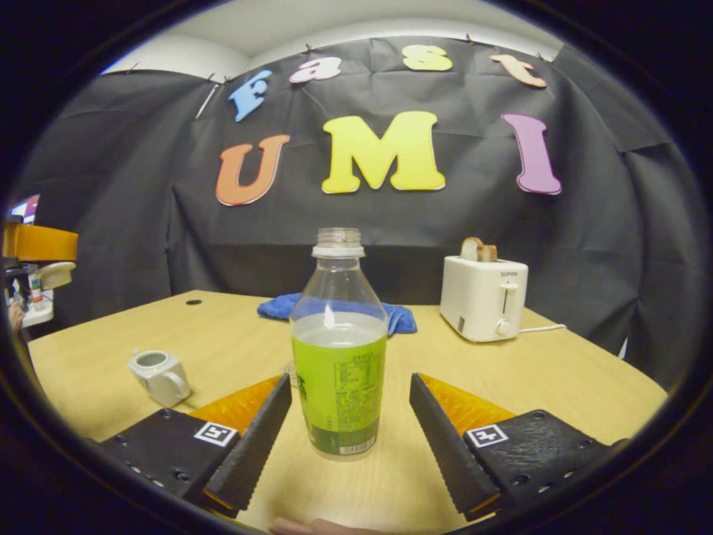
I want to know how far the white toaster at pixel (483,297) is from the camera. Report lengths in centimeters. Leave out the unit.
36.9
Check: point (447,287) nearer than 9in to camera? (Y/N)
N
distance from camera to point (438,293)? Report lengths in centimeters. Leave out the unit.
64.1
